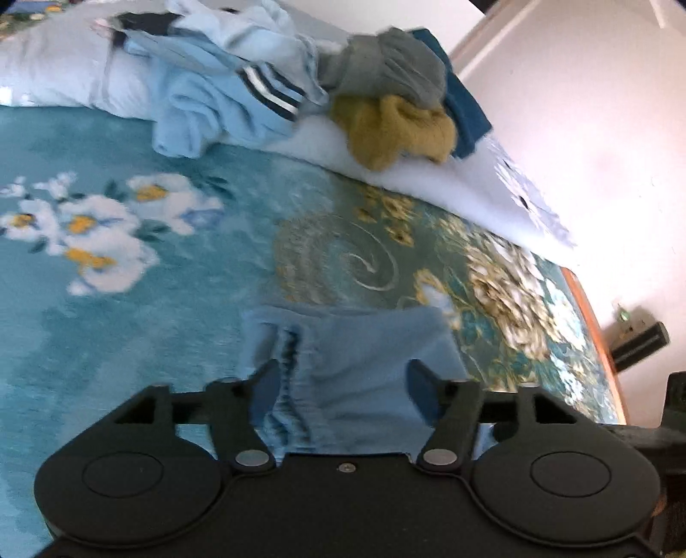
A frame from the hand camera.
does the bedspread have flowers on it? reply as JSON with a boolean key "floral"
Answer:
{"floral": true}
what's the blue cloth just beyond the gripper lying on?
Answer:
It's lying on the floral bedspread.
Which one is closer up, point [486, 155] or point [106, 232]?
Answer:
point [106, 232]
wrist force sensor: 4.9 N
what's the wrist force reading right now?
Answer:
The wrist force sensor reads 4.9 N.
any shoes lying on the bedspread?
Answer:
No, there are no shoes on the bedspread.
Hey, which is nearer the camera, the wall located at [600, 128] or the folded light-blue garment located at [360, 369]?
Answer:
the folded light-blue garment
